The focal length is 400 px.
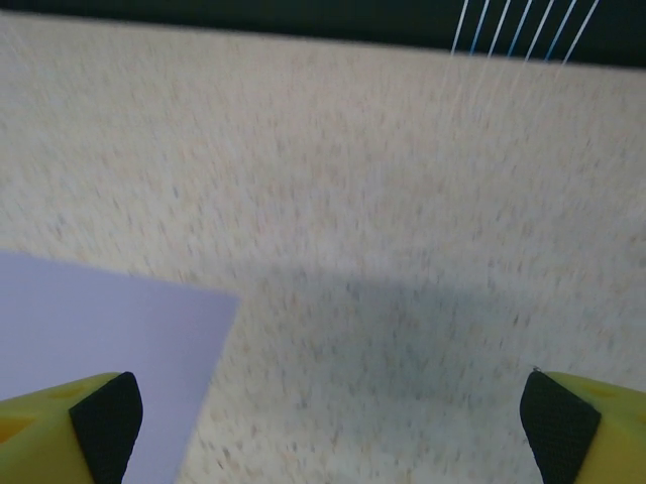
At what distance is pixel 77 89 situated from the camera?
35.1 centimetres

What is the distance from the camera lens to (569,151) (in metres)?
0.310

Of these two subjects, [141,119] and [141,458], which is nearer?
[141,458]

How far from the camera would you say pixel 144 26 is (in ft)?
1.354

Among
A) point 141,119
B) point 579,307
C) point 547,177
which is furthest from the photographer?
point 141,119

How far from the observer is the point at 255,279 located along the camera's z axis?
0.244 m

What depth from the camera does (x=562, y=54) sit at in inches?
15.19

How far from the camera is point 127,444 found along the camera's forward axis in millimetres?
89

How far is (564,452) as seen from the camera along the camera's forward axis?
78 millimetres

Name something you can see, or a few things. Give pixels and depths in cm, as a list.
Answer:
- sheet [101, 333]: 22.4 cm

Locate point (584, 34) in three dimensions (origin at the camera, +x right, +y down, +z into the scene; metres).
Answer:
(0.246, -0.200, 0.370)

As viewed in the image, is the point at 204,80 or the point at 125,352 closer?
the point at 125,352

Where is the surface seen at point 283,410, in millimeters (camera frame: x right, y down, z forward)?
(-21, 84, 201)

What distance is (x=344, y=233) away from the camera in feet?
0.866

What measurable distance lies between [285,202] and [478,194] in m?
0.139

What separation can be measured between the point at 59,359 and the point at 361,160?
23.3 cm

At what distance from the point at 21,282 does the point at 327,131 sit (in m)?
0.236

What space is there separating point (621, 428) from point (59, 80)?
17.84 inches
